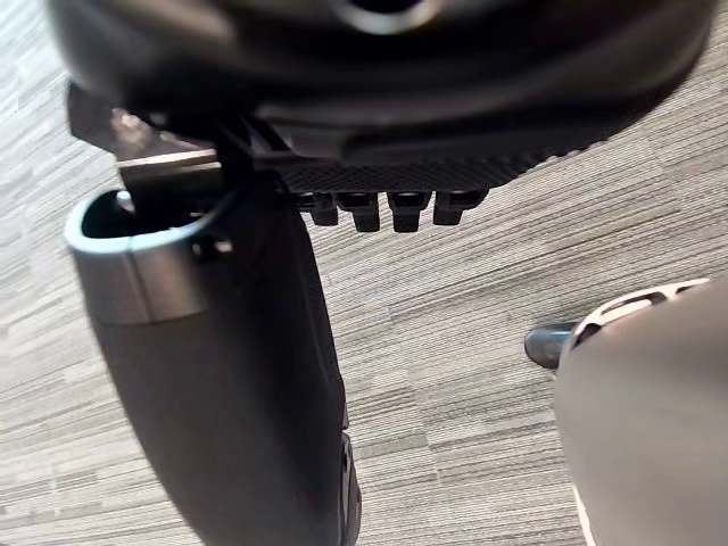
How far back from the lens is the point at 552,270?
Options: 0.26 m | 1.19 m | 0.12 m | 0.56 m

0.56 m

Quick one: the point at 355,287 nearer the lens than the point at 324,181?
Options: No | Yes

No

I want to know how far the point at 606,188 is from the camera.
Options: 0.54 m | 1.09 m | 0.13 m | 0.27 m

0.54 m

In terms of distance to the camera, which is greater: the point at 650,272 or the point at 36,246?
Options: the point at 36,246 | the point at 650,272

the point at 36,246

